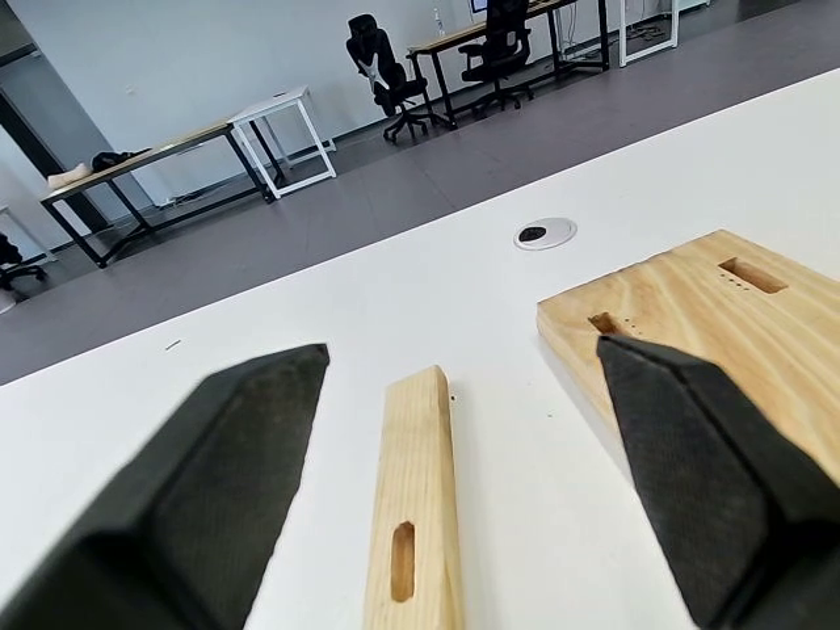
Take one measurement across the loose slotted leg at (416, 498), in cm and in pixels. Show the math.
Physical size ≈ 4.0 cm
Edge pixels: (374, 498), (456, 498)
Apparent size = 456 - 374 = 82 px
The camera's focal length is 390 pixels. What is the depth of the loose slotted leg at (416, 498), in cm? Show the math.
Distance = focal length × physical size / apparent size = 390 × 4.0 / 82 = 19.0 cm
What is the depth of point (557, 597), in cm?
16.3
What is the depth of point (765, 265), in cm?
23.2
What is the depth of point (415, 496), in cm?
18.9
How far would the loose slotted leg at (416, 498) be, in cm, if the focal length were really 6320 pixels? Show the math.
Distance = focal length × physical size / apparent size = 6320 × 4.0 / 82 = 308.3 cm
